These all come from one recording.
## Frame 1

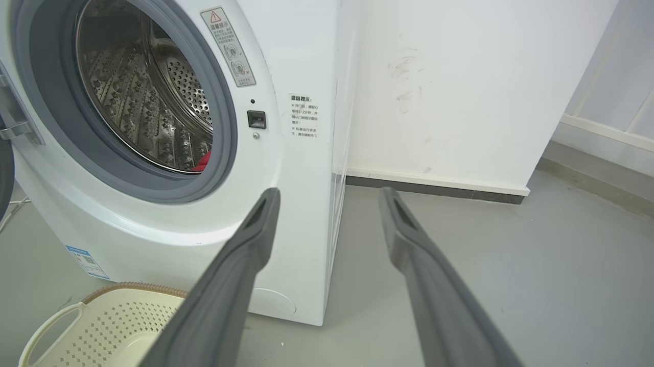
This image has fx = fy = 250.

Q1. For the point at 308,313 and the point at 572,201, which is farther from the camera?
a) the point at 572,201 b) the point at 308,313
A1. a) the point at 572,201

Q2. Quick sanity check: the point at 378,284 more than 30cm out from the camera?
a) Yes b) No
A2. a) Yes

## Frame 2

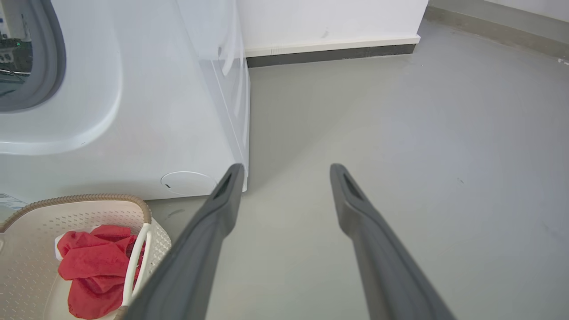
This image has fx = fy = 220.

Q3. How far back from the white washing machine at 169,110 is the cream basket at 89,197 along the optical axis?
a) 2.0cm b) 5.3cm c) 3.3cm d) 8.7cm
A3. d) 8.7cm

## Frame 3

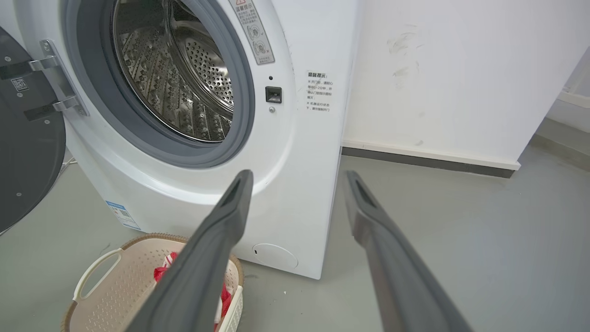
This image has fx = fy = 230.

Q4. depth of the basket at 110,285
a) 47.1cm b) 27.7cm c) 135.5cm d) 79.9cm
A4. a) 47.1cm

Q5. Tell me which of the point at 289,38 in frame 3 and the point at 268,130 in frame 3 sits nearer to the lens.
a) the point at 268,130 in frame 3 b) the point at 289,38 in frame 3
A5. b) the point at 289,38 in frame 3

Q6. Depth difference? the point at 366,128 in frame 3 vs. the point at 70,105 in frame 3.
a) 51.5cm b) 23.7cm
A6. a) 51.5cm

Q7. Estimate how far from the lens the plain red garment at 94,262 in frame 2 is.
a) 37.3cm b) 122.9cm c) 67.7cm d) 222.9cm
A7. a) 37.3cm

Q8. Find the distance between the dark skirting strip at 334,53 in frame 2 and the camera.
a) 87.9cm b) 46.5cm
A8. a) 87.9cm

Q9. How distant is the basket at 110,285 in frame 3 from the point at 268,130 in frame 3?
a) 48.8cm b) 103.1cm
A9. a) 48.8cm

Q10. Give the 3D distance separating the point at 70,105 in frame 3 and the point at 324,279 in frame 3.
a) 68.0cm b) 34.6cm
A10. a) 68.0cm

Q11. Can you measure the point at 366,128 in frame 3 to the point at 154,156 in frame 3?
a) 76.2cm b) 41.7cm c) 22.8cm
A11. a) 76.2cm

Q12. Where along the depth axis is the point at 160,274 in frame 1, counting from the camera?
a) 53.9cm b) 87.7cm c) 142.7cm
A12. a) 53.9cm

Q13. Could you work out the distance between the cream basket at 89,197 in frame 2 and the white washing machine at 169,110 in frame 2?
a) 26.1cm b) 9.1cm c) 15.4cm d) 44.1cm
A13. a) 26.1cm

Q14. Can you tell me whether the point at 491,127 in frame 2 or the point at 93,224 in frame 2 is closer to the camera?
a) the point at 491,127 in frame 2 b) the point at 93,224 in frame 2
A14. b) the point at 93,224 in frame 2

